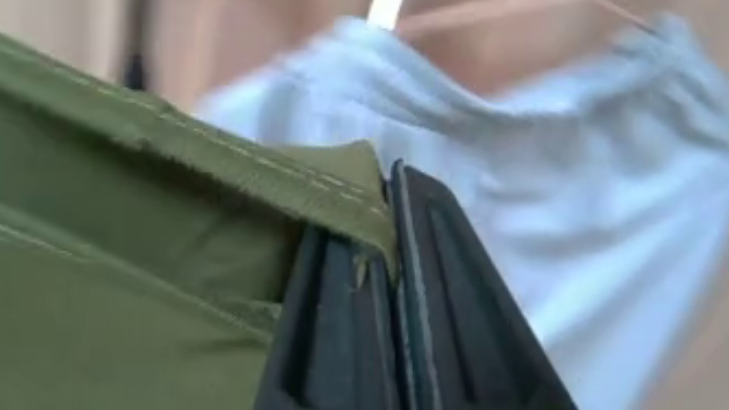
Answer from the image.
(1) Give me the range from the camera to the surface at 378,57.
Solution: About 38.6 cm.
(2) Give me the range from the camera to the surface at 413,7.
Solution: About 75.8 cm.
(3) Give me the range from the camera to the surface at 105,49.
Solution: About 95.6 cm.
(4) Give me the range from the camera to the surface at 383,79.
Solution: About 38.8 cm.
